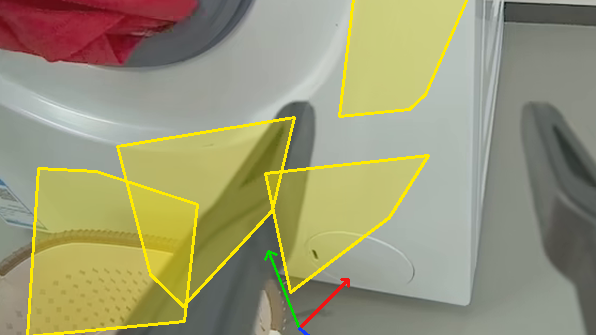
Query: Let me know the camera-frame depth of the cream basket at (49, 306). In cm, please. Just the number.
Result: 62.7
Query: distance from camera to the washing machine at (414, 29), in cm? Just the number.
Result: 31.7
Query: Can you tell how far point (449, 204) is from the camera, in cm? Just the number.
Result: 44.0
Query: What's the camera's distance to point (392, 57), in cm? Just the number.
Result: 34.1
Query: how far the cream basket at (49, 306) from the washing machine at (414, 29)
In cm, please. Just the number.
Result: 50.2
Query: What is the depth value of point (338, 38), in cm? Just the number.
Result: 35.5
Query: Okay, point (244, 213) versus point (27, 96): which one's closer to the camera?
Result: point (244, 213)
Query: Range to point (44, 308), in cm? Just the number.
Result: 62.2
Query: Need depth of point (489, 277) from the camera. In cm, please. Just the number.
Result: 60.9
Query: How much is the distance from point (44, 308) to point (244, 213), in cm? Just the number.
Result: 60.7
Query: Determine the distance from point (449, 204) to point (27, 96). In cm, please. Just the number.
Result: 41.4
